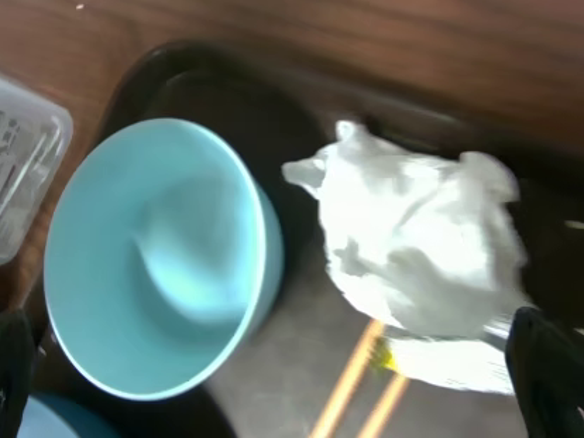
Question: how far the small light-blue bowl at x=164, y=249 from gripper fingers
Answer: 167 mm

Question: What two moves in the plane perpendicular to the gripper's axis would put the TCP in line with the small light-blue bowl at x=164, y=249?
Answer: left 61 mm, down 66 mm

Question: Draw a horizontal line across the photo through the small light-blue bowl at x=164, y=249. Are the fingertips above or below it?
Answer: below

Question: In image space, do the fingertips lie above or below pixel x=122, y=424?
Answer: above

